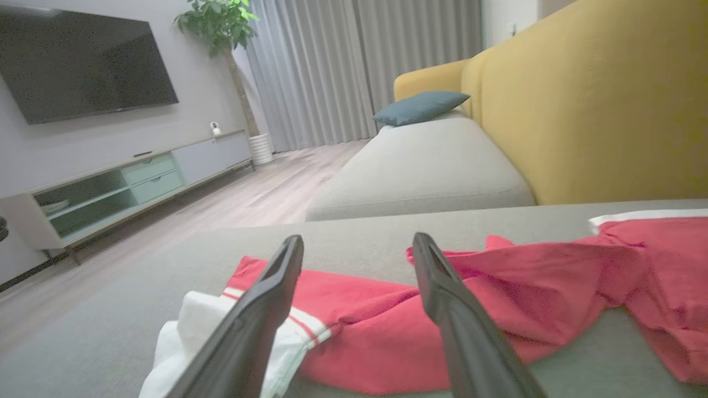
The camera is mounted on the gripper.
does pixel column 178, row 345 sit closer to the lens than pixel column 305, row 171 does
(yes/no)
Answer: yes
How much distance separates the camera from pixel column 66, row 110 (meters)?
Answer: approx. 1.77 meters
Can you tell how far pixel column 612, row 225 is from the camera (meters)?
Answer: approx. 0.24 meters
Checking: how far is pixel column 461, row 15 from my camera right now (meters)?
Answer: approx. 2.99 meters
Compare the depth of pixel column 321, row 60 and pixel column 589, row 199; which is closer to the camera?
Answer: pixel column 589, row 199
